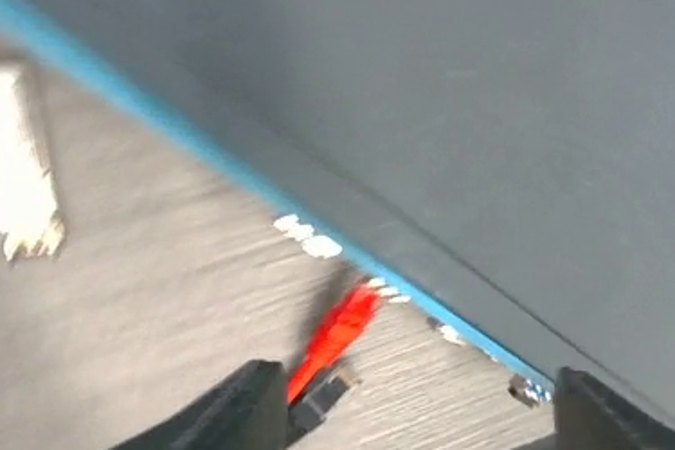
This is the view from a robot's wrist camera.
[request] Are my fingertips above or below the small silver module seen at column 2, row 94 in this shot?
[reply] Below
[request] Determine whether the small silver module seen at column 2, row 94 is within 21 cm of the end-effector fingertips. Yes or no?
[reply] Yes
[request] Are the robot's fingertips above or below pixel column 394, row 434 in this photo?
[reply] Above
